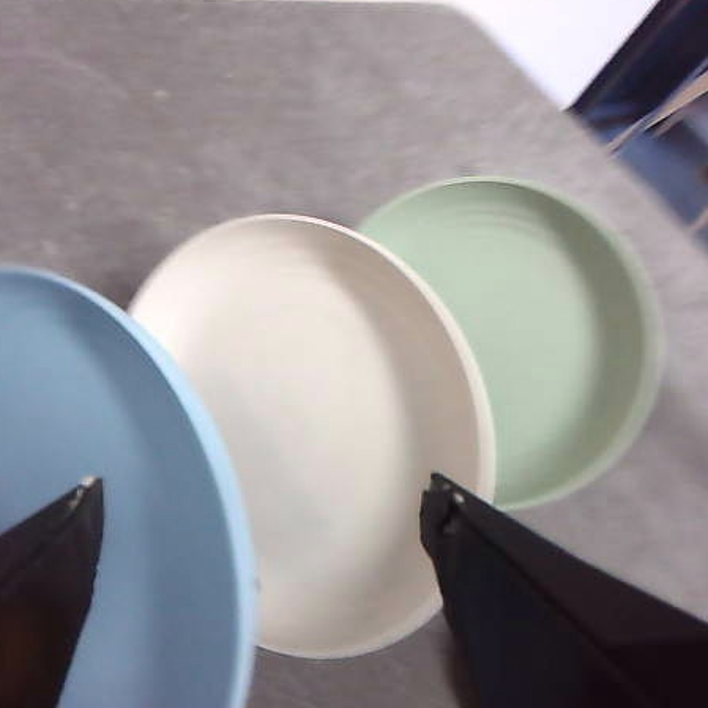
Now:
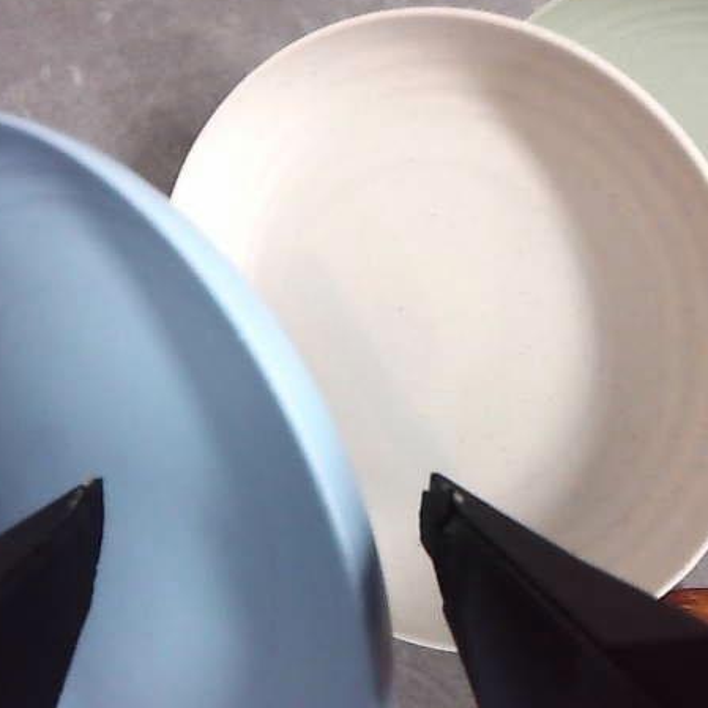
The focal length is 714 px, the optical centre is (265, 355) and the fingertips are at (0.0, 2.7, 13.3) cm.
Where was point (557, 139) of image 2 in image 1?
[377, 297]
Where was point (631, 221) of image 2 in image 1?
[421, 349]
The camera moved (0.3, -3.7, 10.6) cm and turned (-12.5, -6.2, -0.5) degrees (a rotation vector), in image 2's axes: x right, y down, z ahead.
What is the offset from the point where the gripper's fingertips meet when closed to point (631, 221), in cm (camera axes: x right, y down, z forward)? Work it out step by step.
In image 1: (421, 349)
Lens distortion: small
Corrected for the turn = (421, 349) rotated by (12.5, 6.2, 0.5) degrees = (511, 189)
Shift in x = 511 - 631 = -120 px
Pixels from centre = 511 - 265 = 246 px
Depth = (focal length * move right - pixels from centre * move ahead) / shift = (714 * 0.3 - 246 * 10.6) / (-120) = (214.2 - 2607.6) / (-120) = -2393.4 / (-120) = 19.9 cm
Right of the camera = (x - centre x) * depth / focal length = (631 - 265) * 19.9 / 714 = 10.2 cm
Down from the camera = (y - centre y) * depth / focal length = (221 - 355) * 19.9 / 714 = -3.7 cm
From the fingertips = (right, down, depth) - fingertips = (10.2, -3.7, 19.9) - (0.0, 2.7, 13.3) = (10.2, -6.4, 6.6) cm
Between the fingers? no
